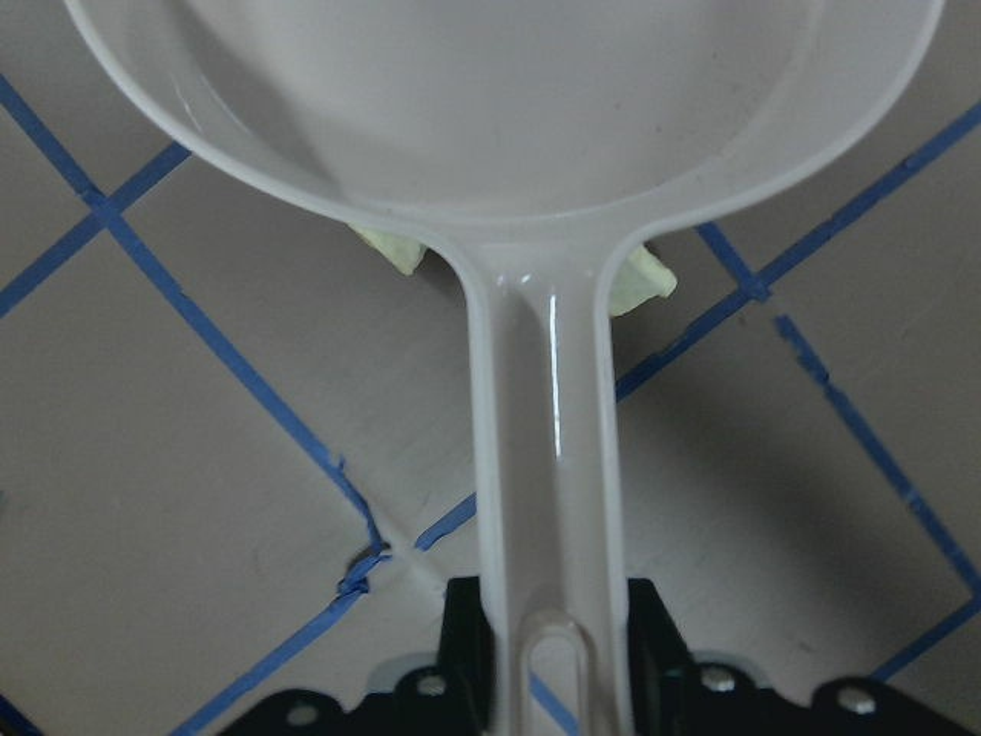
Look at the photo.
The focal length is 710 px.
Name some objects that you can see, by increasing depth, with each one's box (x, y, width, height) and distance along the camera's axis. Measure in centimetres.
crumpled pale yellow paper: [349, 225, 329, 91], 34.2 cm
blue tape: [0, 75, 101, 127], 35.1 cm
blue tape: [110, 143, 80, 69], 35.9 cm
blue tape: [0, 215, 103, 104], 36.5 cm
blue tape: [696, 222, 75, 80], 38.0 cm
blue tape: [616, 290, 134, 112], 38.4 cm
blue tape: [415, 494, 62, 56], 39.5 cm
blue tape: [172, 555, 219, 181], 39.9 cm
blue tape: [530, 673, 49, 63], 41.6 cm
blue tape: [871, 598, 110, 83], 42.1 cm

